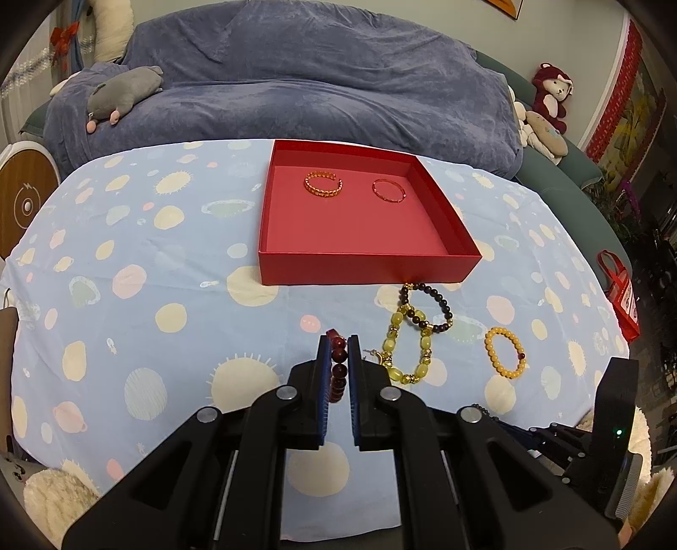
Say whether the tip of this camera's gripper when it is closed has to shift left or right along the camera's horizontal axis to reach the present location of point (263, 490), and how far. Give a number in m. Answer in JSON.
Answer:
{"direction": "left", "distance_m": 0.017}

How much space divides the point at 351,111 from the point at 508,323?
0.861 metres

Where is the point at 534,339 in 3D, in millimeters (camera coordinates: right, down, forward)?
(262, 87, 270)

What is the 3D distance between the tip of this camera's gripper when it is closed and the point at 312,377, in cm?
4.3

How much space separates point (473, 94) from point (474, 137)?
368 mm

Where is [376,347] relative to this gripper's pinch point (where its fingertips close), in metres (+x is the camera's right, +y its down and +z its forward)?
(0.035, 0.033, 0.105)

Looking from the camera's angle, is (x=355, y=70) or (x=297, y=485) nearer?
(x=297, y=485)

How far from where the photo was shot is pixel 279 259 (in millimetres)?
225

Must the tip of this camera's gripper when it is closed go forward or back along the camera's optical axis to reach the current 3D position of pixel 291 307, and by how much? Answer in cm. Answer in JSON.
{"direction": "forward", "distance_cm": 11.5}

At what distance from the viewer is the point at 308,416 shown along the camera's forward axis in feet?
0.235

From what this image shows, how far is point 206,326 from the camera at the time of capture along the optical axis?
0.708 feet

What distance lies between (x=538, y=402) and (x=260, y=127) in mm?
989

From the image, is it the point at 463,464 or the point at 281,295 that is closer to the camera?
the point at 463,464

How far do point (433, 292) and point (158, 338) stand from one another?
0.291 meters

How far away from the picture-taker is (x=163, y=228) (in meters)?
0.275

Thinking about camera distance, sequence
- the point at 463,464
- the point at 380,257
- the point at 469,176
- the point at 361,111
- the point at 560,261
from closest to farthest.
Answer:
the point at 463,464 < the point at 380,257 < the point at 560,261 < the point at 469,176 < the point at 361,111

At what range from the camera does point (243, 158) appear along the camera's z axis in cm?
39.9

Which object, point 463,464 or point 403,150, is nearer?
point 463,464

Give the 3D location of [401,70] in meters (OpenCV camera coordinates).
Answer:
(0.316, -1.035, 0.989)

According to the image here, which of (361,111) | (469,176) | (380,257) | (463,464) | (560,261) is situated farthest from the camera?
(361,111)

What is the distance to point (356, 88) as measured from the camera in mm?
1002

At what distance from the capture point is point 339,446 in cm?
17.4

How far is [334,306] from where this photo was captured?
0.254 meters

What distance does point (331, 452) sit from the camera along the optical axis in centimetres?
17.1

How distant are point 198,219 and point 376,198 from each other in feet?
0.842

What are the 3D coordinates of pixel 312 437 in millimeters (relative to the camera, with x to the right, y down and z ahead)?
(-8, 48, 66)

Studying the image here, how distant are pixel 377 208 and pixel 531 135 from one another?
1.811 m
